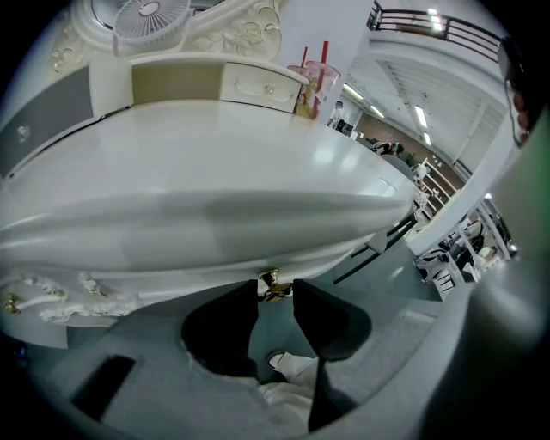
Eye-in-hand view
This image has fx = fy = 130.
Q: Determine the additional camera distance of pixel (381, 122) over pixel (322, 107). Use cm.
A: 338.2 cm
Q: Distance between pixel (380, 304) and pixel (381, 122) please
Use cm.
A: 638.5 cm
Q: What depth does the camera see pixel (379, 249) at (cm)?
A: 51.4 cm
